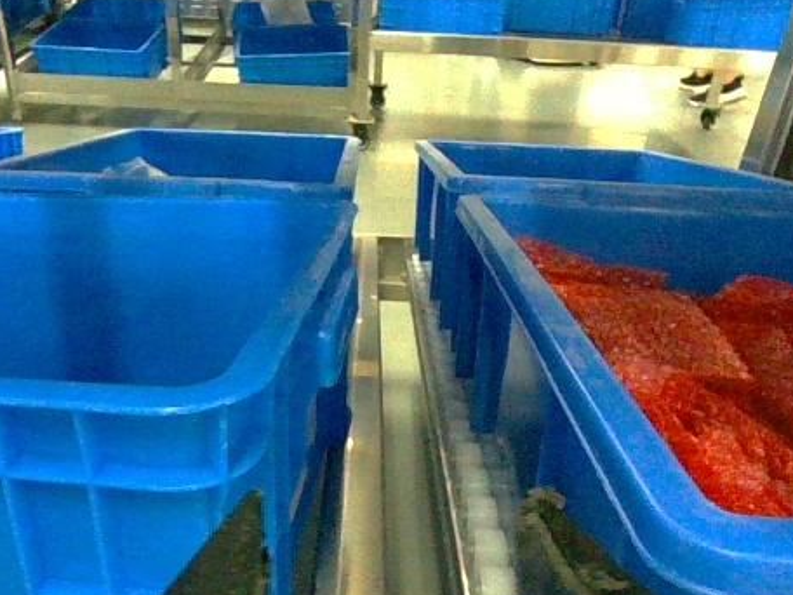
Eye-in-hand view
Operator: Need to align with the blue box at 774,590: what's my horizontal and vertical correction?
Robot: 9.4 cm right; 5.9 cm down
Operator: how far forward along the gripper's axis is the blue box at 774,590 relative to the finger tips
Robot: 3.9 cm
